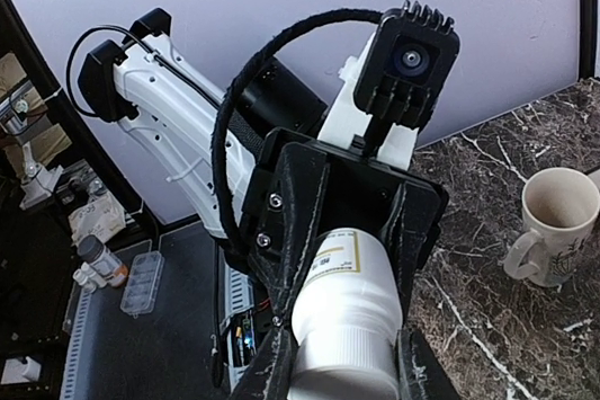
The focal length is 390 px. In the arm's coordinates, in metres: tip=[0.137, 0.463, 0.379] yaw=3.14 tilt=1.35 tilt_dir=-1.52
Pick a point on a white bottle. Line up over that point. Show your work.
White bottle: at (347, 320)
Where the gripper would land: (344, 345)
Error right in the image ≈ 0.003 m
Error up in the image ≈ 0.003 m
Image right, in the arm's axes = (cos(yaw), sin(yaw)) = (cos(3.14), sin(3.14)) = (-1.000, 0.002)
Image up, in the arm's axes = (-sin(yaw), cos(yaw)) = (-0.002, -1.000)
Move = error right * image right + error up * image up = 0.003 * (-1.000, 0.002) + 0.003 * (-0.002, -1.000) = (-0.003, -0.003) m
Goal = tip + move = (0.137, 0.463) + (-0.003, -0.003) = (0.134, 0.460) m
Distance to move = sqrt((-0.003)^2 + (-0.003)^2) = 0.004 m
Lined up already (within 0.02 m)? 0.004 < 0.02, so yes
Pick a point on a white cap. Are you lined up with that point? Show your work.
White cap: at (345, 379)
Where the gripper would land: (344, 345)
Error right in the image ≈ 0.003 m
Error up in the image ≈ -0.013 m
Image right, in the arm's axes = (cos(yaw), sin(yaw)) = (cos(3.14), sin(3.14)) = (-1.000, 0.002)
Image up, in the arm's axes = (-sin(yaw), cos(yaw)) = (-0.002, -1.000)
Move = error right * image right + error up * image up = 0.003 * (-1.000, 0.002) + (-0.013) * (-0.002, -1.000) = (-0.003, 0.013) m
Goal = tip + move = (0.137, 0.463) + (-0.003, 0.013) = (0.134, 0.476) m
Distance to move = sqrt((-0.003)^2 + 0.013^2) = 0.013 m
Lined up (within 0.02 m)? 0.013 < 0.02, so yes
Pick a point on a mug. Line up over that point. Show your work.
Mug: at (562, 200)
Where the gripper would land: (344, 345)
Error right in the image ≈ 0.200 m
Error up in the image ≈ 0.243 m
Image right, in the arm's axes = (cos(yaw), sin(yaw)) = (cos(3.14), sin(3.14)) = (-1.000, 0.002)
Image up, in the arm's axes = (-sin(yaw), cos(yaw)) = (-0.002, -1.000)
Move = error right * image right + error up * image up = 0.200 * (-1.000, 0.002) + 0.243 * (-0.002, -1.000) = (-0.200, -0.243) m
Goal = tip + move = (0.137, 0.463) + (-0.200, -0.243) = (-0.063, 0.220) m
Distance to move = sqrt((-0.200)^2 + (-0.243)^2) = 0.315 m
Lined up already (within 0.02 m)? 0.315 >= 0.02, so no
